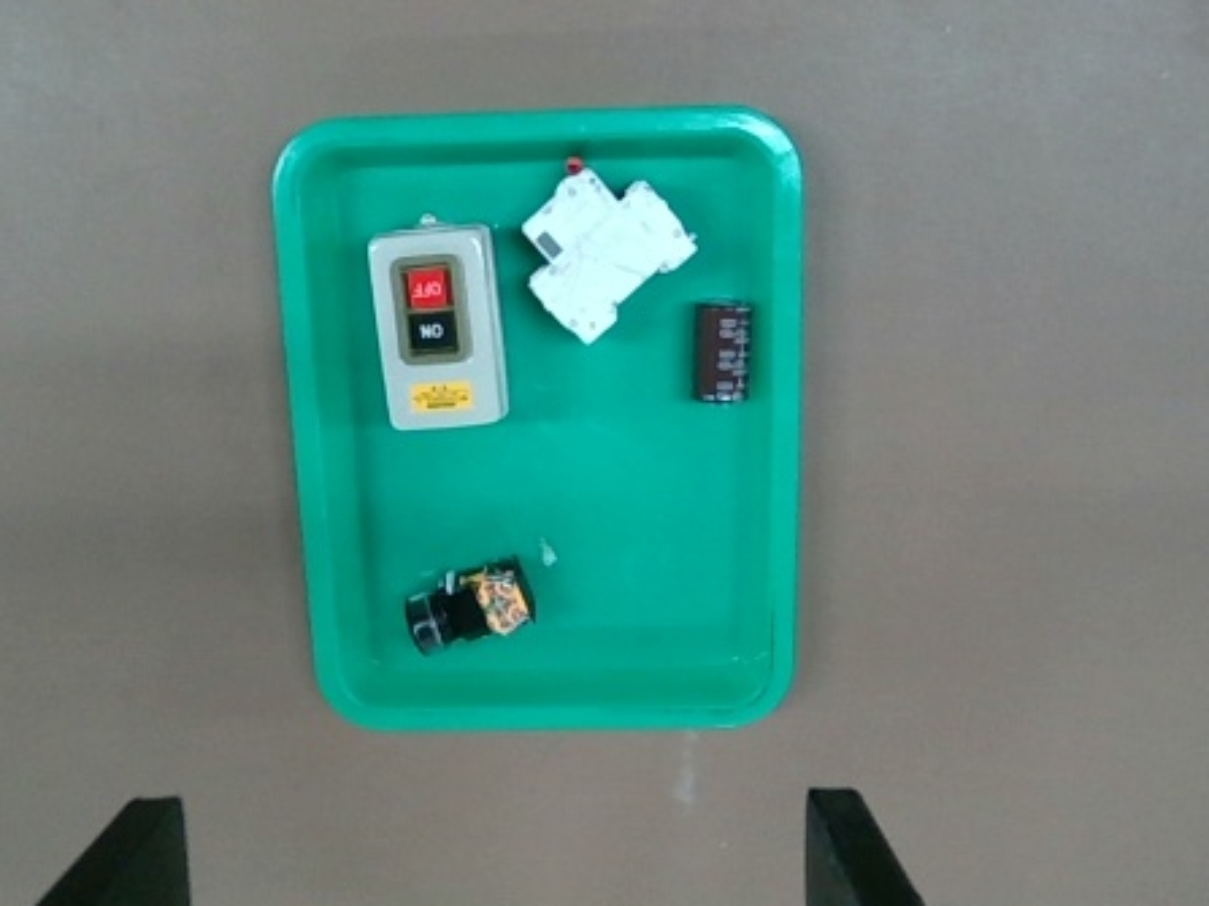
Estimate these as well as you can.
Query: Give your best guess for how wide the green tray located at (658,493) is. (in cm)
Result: Somewhere near 26.3 cm.
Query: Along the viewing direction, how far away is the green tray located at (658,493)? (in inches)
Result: 22.9 in.
